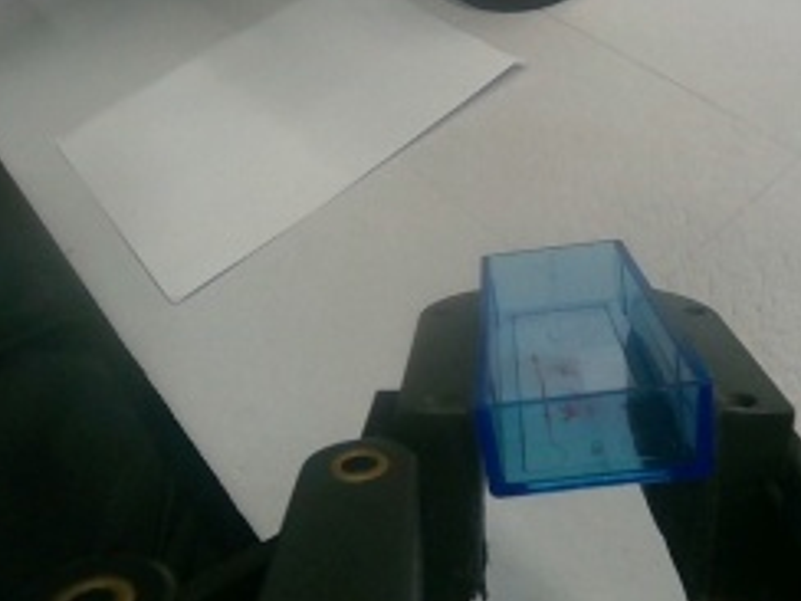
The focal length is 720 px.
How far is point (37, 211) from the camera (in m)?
0.258
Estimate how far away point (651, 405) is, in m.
0.076
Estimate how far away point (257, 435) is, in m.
0.199
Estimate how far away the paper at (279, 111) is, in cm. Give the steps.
Real span ≈ 14.7 cm
Endpoints: (116, 223), (425, 13)
Apparent span = sqrt((425 - 116)^2 + (223 - 13)^2) = 374 px
Depth = focal length * real span / apparent span = 720 * 14.7 / 374 = 28.3 cm
